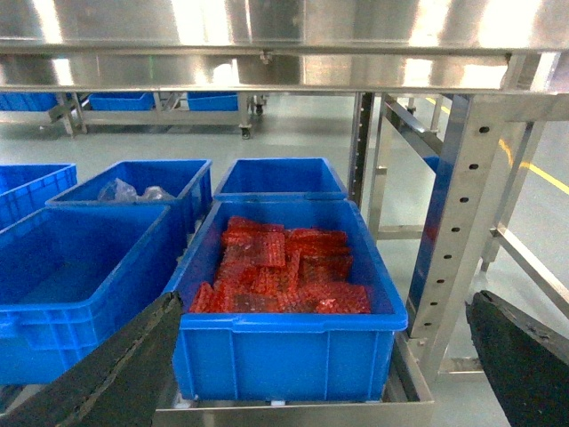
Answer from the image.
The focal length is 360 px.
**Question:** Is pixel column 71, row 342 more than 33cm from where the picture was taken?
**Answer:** Yes.

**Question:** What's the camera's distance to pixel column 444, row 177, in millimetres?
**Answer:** 498mm.

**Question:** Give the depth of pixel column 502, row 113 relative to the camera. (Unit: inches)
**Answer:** 16.9in.

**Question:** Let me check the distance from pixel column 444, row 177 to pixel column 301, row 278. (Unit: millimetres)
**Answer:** 361mm.

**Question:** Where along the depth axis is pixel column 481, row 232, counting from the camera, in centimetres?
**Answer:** 57.5cm.

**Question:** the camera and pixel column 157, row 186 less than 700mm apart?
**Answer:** No.

